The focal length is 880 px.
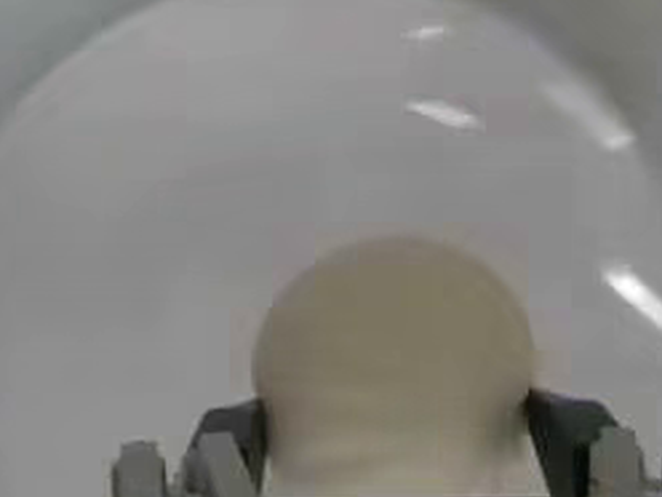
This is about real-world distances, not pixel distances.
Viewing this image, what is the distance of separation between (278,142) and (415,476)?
159 mm

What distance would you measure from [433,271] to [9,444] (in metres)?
0.176

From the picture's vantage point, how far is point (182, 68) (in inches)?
12.69

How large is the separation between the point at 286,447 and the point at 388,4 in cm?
18.4

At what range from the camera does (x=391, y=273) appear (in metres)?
0.236

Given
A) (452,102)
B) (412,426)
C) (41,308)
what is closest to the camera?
(412,426)

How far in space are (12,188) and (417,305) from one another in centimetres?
15.6

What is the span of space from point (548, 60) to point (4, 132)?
210 millimetres

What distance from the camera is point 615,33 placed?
39.4 centimetres

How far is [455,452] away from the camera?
23.0 centimetres

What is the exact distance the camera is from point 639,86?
39.7 centimetres

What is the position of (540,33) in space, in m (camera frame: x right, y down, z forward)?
(0.093, -0.095, 0.384)

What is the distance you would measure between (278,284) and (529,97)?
0.128 meters

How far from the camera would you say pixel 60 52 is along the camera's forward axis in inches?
13.13

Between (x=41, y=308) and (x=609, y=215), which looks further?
(x=609, y=215)

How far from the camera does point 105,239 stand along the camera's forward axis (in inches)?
12.90

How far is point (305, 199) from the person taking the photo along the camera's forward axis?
35.0 cm

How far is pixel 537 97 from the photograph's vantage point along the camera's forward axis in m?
0.358

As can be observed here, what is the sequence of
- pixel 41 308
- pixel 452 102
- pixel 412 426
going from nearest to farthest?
pixel 412 426, pixel 41 308, pixel 452 102

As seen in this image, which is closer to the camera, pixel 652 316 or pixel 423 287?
pixel 423 287

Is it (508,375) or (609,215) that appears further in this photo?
(609,215)

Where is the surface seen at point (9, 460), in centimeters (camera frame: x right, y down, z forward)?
(-11.4, 7.5, 31.9)

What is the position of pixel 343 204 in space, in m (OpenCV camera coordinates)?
(0.005, -0.018, 0.354)
